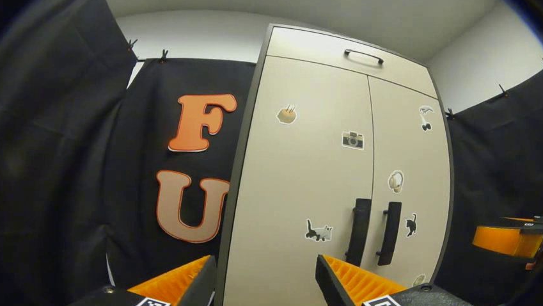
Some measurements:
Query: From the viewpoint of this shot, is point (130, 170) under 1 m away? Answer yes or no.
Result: Yes.
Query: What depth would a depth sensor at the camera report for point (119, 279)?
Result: 0.545 m.
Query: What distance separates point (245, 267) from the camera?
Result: 0.306 m.
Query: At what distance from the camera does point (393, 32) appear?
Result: 1.445 m.
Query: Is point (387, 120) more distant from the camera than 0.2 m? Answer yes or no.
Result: Yes.
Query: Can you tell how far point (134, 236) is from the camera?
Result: 0.676 m.
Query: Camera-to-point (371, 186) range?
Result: 0.359 m.
